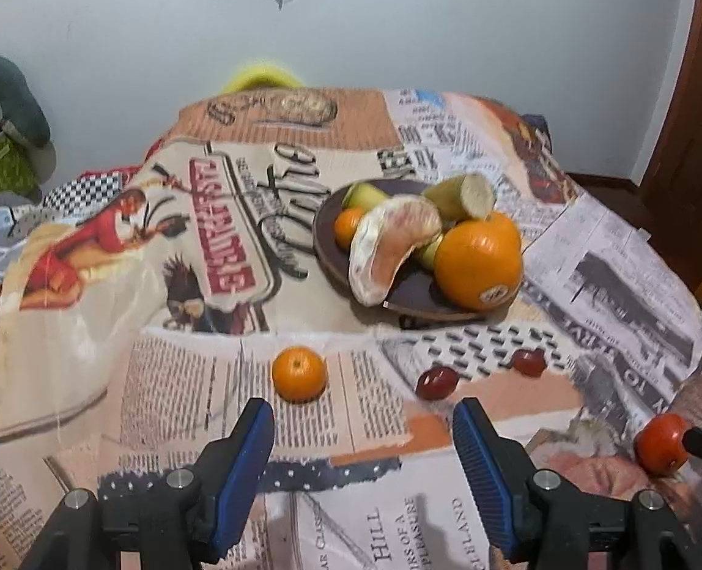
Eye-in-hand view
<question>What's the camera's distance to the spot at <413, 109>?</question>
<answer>The spot at <413, 109> sits about 60.0 cm away.</answer>
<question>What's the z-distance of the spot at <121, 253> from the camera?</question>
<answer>Its depth is about 29.5 cm.</answer>
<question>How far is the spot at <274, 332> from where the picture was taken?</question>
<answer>26.7 cm from the camera.</answer>
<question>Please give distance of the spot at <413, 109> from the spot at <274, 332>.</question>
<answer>I'd say 50.4 cm.</answer>
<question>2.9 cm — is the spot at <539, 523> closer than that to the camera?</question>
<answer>No</answer>
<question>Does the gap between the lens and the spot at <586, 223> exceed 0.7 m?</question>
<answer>No</answer>
